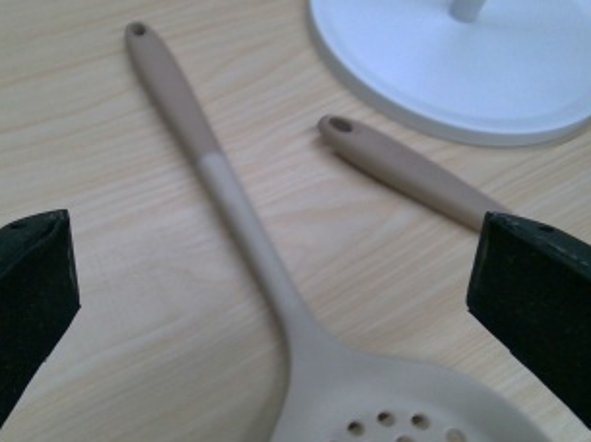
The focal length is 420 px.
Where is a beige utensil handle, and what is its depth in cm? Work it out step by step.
Location: (369, 148)
Endpoints: (399, 191), (419, 155)
Span in the image = sqrt((419 - 399)**2 + (191 - 155)**2) = 41 px
Physical span ~ 2.2 cm
Distance = focal length * physical span / span in the image = 420 * 2.2 / 41 = 22.5 cm
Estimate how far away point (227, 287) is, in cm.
20.0
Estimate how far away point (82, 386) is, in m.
0.18
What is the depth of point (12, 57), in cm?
26.0
